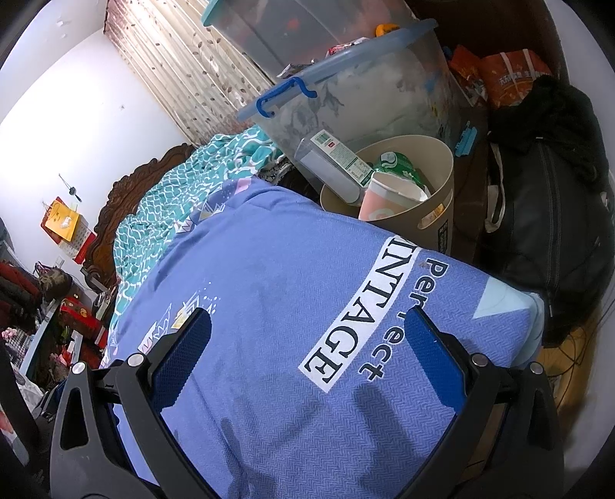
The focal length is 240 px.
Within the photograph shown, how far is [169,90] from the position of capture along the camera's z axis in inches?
63.43

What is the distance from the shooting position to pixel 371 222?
10.74 inches

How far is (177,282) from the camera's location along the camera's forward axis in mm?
467

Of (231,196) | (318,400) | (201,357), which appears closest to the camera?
(318,400)

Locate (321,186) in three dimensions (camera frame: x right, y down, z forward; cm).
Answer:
(4.0, -17.2, 66.1)

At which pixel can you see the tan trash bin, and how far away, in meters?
(438,161), 0.320 meters

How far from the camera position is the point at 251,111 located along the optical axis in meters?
0.472

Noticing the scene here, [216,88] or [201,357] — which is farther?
[216,88]

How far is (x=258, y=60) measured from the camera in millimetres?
437

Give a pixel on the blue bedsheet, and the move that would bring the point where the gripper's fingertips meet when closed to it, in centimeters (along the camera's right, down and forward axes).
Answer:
(269, 269), offset (-4.8, -0.8, 16.3)

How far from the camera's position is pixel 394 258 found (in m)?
0.194

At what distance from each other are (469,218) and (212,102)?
1.843 m

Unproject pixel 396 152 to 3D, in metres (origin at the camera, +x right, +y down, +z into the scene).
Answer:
(0.153, -0.161, 0.364)

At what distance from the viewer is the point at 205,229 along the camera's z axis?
56.2 centimetres

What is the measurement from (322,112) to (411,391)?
464 millimetres

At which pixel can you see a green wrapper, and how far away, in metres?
[396,165], 0.348 metres

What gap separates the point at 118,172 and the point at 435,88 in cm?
262.3

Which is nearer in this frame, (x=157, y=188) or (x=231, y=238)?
(x=231, y=238)

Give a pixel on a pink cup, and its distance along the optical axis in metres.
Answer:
(384, 196), 0.283 metres

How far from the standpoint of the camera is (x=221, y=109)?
151.6cm

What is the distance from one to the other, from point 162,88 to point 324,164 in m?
2.416
